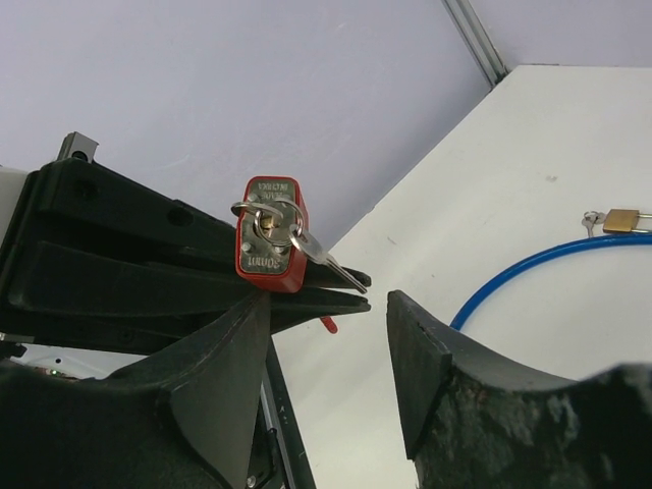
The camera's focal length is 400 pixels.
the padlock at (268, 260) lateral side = left
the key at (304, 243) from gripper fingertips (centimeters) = 3
